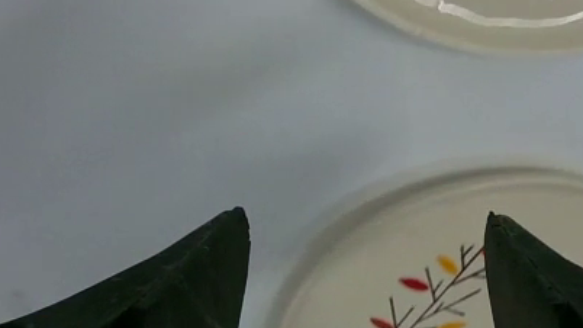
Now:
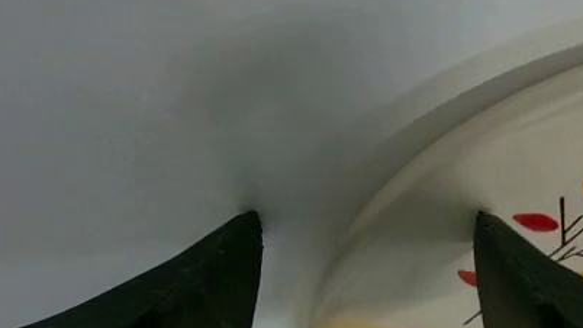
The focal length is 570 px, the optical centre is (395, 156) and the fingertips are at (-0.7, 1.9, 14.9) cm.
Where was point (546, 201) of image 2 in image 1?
[418, 269]
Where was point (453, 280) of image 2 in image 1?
[369, 325]
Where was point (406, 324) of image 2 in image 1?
out of view
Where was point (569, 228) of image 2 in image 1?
[436, 289]
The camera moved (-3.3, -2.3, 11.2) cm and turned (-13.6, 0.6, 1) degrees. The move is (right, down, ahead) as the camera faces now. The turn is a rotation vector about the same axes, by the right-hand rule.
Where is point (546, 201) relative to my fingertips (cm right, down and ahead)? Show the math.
Same point in image 1: (418, 269)
Lens distortion: small
Corrected for the turn = (418, 269) rotated by (13.6, -0.6, -1) degrees = (412, 132)
Shift in x = 412 − 546 = -134 px
Pixels from centre = 412 − 395 = 17 px
Depth = (focal length × move right − pixels from centre × move ahead) ÷ shift = (570 × (-3.3) − 17 × 11.2) ÷ (-134) = (-1881 − 190.4) ÷ (-134) = -2071.4 ÷ (-134) = 15.5 cm
Right of the camera = (x − centre x) × depth ÷ focal length = (546 − 395) × 15.5 ÷ 570 = 4.1 cm
Down from the camera = (y − centre y) × depth ÷ focal length = (201 − 156) × 15.5 ÷ 570 = 1.2 cm
From the fingertips = (right, down, depth) − fingertips = (4.1, 1.2, 15.5) − (-0.7, 1.9, 14.9) = (4.8, -0.7, 0.6) cm
Would closing now pinch that exact spot? maybe
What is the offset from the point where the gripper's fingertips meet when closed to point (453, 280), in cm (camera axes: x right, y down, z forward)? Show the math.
Same point in image 1: (369, 325)
Lens distortion: small
Corrected for the turn = (369, 325) rotated by (13.6, -0.6, -1) degrees = (366, 186)
Shift in y = 186 − 280 = -94 px
Pixels from centre = 186 − 156 = 30 px
Depth = (focal length × move down − pixels from centre × move ahead) ÷ shift = (570 × (-2.3) − 30 × 11.2) ÷ (-94) = (-1311 − 336) ÷ (-94) = -1647 ÷ (-94) = 17.5 cm
Right of the camera = (x − centre x) × depth ÷ focal length = (453 − 395) × 17.5 ÷ 570 = 1.8 cm
Down from the camera = (y − centre y) × depth ÷ focal length = (280 − 156) × 17.5 ÷ 570 = 3.8 cm
From the fingertips = (right, down, depth) − fingertips = (1.8, 3.8, 17.5) − (-0.7, 1.9, 14.9) = (2.5, 1.9, 2.6) cm
Would closing now pinch that exact spot? no
